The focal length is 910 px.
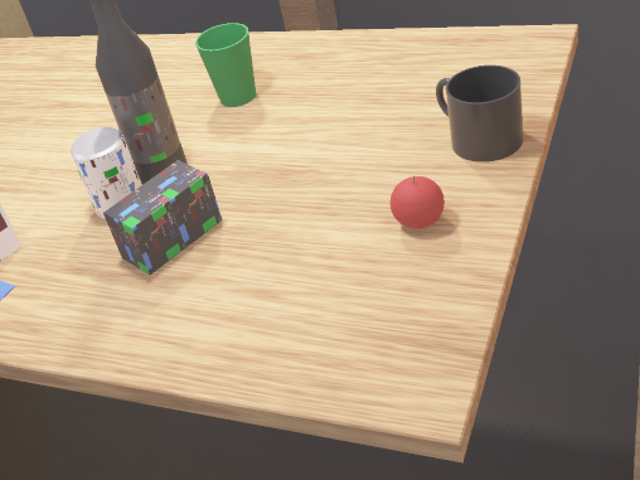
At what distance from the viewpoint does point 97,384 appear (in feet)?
3.327

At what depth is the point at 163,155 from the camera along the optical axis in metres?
1.259

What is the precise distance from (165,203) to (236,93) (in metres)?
0.341

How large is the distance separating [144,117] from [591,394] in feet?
3.518

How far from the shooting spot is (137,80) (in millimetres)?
1184

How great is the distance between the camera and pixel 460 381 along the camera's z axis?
3.017ft

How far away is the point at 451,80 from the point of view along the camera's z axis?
118.9 centimetres

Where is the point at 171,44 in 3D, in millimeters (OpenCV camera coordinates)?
(-266, -351, 1627)

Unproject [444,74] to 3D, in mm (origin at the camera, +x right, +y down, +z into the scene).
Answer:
(182, -243, 1370)

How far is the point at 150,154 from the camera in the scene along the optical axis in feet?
4.106

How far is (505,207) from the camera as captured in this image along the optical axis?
1.112 meters

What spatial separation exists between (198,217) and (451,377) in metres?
0.406

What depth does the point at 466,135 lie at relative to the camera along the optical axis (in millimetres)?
1173

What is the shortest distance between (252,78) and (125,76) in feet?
0.908

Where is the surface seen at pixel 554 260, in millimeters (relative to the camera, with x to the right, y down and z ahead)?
(529, 46, 2120)

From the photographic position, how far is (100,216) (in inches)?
48.88
